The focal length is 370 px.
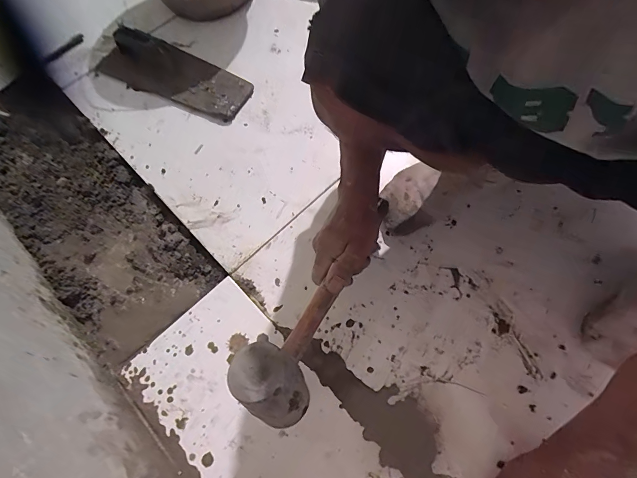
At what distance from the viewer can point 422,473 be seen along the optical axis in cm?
43.0

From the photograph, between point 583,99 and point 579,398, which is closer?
point 583,99

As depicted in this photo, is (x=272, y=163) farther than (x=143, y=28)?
No

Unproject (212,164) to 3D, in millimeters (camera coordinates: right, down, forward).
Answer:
(-172, -120, 597)

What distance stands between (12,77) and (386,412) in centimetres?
82.5

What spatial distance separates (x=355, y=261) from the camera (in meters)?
0.413

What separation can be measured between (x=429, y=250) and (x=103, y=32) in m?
0.730

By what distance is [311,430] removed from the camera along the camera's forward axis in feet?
1.469

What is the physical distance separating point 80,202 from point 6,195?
0.125 meters

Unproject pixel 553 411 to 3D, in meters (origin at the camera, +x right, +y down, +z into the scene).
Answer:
(0.283, 0.208, 0.444)

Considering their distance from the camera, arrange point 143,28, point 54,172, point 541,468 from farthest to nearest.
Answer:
point 143,28 > point 54,172 > point 541,468

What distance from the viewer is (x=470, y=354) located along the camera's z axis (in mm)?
474

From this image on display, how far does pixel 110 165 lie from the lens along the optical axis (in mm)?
605

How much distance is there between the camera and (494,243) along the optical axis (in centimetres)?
53.1

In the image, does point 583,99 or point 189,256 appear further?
point 189,256

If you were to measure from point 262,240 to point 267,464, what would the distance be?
0.942 ft

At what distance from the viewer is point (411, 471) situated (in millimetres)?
430

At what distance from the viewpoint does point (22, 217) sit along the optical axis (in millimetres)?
588

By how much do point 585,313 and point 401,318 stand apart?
0.793 ft

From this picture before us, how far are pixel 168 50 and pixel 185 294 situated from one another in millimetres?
446

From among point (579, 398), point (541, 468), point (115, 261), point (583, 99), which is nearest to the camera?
point (583, 99)

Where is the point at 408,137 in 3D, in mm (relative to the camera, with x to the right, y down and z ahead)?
(63, -72, 260)

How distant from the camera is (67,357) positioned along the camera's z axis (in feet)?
1.402
